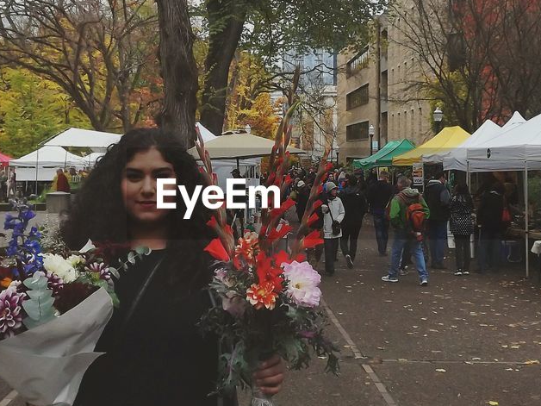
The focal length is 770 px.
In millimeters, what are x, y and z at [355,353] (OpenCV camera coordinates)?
(906, 1604, 8218)

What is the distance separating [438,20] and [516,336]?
62.4ft

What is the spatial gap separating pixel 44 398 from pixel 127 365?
28 cm

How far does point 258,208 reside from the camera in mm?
2215

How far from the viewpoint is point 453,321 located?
33.1 ft

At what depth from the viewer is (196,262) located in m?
2.37

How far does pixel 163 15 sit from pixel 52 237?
22.7ft

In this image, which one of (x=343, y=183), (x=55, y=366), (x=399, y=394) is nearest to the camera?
(x=55, y=366)

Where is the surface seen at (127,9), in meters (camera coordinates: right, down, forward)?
(-5.80, -7.86, 31.50)

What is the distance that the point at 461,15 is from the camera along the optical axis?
25.0 meters

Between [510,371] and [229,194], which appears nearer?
[229,194]

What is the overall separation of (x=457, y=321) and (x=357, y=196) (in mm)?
6442

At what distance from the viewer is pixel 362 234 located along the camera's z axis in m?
26.7

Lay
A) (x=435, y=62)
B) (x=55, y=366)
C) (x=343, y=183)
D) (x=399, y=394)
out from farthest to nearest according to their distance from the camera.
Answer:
(x=435, y=62)
(x=343, y=183)
(x=399, y=394)
(x=55, y=366)

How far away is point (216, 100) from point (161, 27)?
9.11 meters

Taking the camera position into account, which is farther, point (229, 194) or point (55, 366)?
point (229, 194)

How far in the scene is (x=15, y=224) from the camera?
87.0 inches

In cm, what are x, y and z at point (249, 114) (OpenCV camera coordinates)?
(-151, -642, 5580)

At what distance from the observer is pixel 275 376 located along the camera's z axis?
2220 millimetres

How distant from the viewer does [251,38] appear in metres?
22.9

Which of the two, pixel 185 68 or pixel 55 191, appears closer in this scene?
pixel 185 68

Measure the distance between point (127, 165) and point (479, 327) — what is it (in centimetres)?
805

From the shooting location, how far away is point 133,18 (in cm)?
2996
